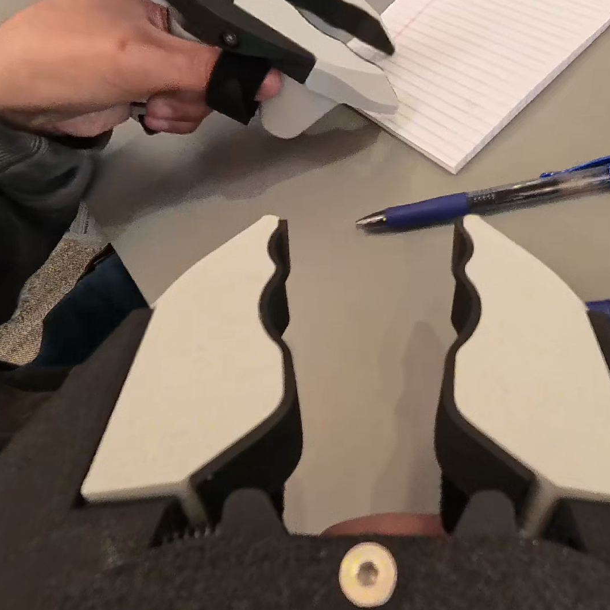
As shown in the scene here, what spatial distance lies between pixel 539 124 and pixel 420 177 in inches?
2.51

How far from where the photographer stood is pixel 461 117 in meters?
0.223

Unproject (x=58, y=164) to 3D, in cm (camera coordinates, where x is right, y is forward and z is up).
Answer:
(-13.8, 28.1, 8.2)

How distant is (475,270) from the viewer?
9.7 centimetres

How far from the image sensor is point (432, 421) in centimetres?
18.1

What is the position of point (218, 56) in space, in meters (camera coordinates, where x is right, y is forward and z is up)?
(-0.040, 0.216, 0.119)

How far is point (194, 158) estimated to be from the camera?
305 millimetres

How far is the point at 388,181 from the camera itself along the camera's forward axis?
0.232 meters

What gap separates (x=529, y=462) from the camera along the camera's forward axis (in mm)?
63

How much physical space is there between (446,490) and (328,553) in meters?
0.131

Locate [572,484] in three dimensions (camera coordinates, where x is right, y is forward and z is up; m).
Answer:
(0.036, 0.060, -0.024)

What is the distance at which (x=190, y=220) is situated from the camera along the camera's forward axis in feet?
0.929

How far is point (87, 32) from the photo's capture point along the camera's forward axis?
22.0 cm

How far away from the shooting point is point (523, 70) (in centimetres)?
21.8

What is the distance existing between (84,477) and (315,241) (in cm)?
18.0
